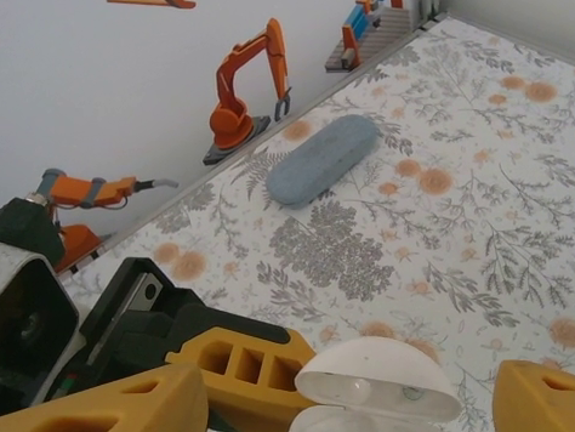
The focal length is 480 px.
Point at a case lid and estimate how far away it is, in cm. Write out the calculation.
Position in the image: (382, 376)
Opposite edges: (306, 364), (451, 387)
Size in the image = √((451 − 306)² + (387 − 364)²) = 147 px
Real size ≈ 4.1 cm
Depth = focal length × real size / size in the image = 480 × 4.1 / 147 = 13.4 cm
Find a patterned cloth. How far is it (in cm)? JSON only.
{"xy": [538, 212], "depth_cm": 51.6}
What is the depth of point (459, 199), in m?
0.55
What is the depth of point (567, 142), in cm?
57.0
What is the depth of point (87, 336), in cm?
16.5
